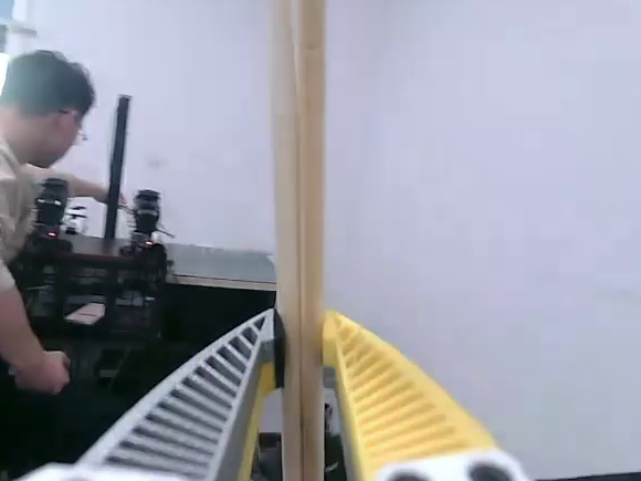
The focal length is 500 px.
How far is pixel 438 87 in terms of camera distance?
1.381 m

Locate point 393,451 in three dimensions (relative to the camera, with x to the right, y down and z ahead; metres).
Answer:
(0.012, 0.035, 0.084)

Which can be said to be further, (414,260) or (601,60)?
(414,260)

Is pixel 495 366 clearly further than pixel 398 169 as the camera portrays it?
No

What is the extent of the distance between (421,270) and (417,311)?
112 mm

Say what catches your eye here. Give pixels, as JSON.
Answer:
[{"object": "held chopsticks", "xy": [303, 194]}]

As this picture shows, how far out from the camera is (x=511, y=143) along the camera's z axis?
1103mm

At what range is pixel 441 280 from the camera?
1267 millimetres

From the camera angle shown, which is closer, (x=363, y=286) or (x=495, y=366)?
(x=495, y=366)

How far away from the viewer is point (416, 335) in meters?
1.344

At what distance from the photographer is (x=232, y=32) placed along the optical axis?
232.7 cm

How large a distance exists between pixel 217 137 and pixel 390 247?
1193 mm

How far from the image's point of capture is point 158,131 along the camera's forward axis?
7.616ft

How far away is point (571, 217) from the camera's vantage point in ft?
3.074

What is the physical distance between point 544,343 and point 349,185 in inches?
39.66

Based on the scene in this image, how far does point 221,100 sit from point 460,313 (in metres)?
1.630

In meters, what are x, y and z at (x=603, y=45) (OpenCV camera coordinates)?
(0.532, -0.365, 0.930)

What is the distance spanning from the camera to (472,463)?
2.99 inches
